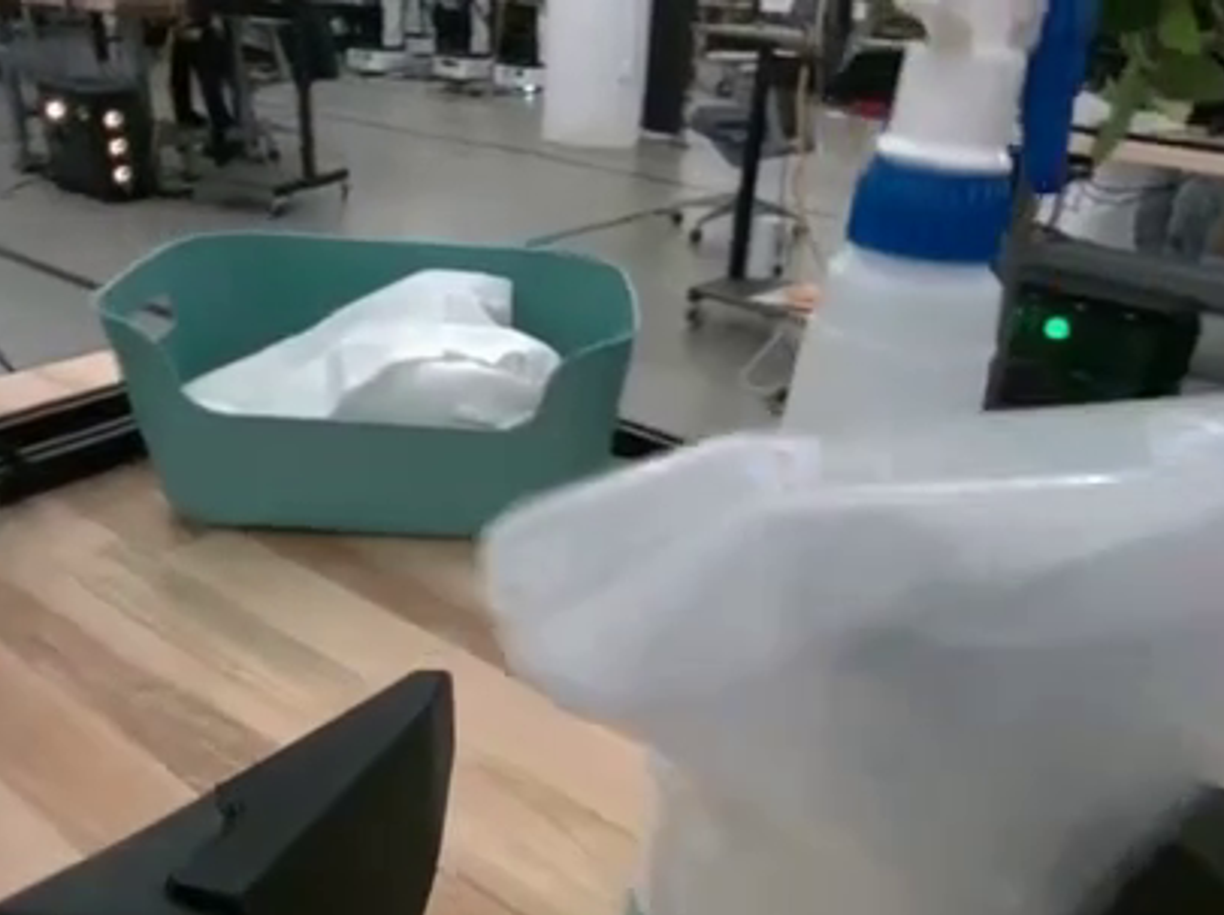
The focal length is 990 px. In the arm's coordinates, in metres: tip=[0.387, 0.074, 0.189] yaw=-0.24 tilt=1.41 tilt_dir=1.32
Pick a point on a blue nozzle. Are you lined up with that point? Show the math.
Blue nozzle: at (1056, 77)
Going straight down, the gripper lands: below the image
Error right in the image ≈ 0.097 m
Error up in the image ≈ 0.174 m
Image right, in the arm's axes = (cos(yaw), sin(yaw)) = (cos(-0.24), sin(-0.24)) = (0.971, -0.238)
Image up, in the arm's axes = (-sin(yaw), cos(yaw)) = (0.238, 0.971)
Move = error right · image right + error up · image up = 0.097 · (0.971, -0.238) + 0.174 · (0.238, 0.971) = (0.136, 0.146) m
Goal = tip + move = (0.387, 0.074) + (0.136, 0.146) = (0.523, 0.220) m
Distance to move = √(0.136² + 0.146²) = 0.200 m
Lined up (within 0.02 m)? 0.200 ≥ 0.02, so no
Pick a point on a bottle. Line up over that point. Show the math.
Bottle: at (899, 342)
Going straight down, the gripper lands: below the image
Error right in the image ≈ 0.052 m
Error up in the image ≈ 0.116 m
Image right, in the arm's axes = (cos(yaw), sin(yaw)) = (cos(-0.24), sin(-0.24)) = (0.971, -0.238)
Image up, in the arm's axes = (-sin(yaw), cos(yaw)) = (0.238, 0.971)
Move = error right · image right + error up · image up = 0.052 · (0.971, -0.238) + 0.116 · (0.238, 0.971) = (0.078, 0.100) m
Goal = tip + move = (0.387, 0.074) + (0.078, 0.100) = (0.465, 0.174) m
Distance to move = √(0.078² + 0.100²) = 0.127 m
Lined up before moving (within 0.02 m)? 0.127 ≥ 0.02, so no
